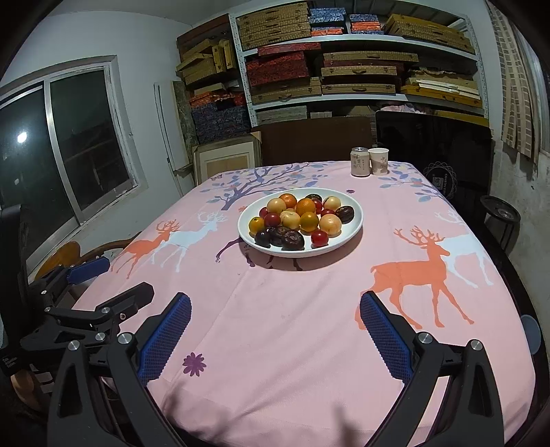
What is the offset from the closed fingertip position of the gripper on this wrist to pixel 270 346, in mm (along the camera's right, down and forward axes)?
(-9, 100, 104)

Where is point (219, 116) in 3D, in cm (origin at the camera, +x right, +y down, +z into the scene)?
(-49.4, -102.8, 159.7)

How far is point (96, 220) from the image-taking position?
101.2 centimetres

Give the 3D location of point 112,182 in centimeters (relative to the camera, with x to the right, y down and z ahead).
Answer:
(-120.6, -38.5, 117.4)

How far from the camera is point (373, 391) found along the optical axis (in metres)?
0.16

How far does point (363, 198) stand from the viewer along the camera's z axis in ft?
1.68

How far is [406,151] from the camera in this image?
116.3 cm

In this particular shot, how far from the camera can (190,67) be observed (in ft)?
4.37

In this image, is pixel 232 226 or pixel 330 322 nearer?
pixel 330 322

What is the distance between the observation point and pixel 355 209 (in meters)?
0.42

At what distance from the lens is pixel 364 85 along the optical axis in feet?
3.60

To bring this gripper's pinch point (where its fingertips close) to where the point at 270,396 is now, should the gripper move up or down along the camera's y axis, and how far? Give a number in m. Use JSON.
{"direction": "down", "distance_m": 0.135}

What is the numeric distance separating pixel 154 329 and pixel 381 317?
0.332 ft

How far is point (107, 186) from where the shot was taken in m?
1.14

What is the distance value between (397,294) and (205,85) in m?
2.15

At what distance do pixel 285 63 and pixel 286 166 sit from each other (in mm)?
915

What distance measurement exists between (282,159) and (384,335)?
1598 millimetres

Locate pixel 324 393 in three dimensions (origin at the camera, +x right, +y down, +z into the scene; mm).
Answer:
(50, 165, 170)

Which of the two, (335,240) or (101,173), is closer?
(335,240)

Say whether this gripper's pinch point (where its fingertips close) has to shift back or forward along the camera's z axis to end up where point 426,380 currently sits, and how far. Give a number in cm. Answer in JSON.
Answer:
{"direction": "back", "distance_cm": 8.7}

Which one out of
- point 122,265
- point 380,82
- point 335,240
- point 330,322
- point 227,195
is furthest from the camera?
point 380,82

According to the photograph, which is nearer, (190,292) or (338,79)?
(190,292)

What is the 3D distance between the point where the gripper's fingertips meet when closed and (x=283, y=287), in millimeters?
192

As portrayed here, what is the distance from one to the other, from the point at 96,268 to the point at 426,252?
1.603 feet

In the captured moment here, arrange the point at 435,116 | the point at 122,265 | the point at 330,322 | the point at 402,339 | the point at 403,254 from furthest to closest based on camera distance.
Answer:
the point at 435,116 → the point at 122,265 → the point at 403,254 → the point at 330,322 → the point at 402,339

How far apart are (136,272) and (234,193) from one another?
15.83 inches

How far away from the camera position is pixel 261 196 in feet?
2.03
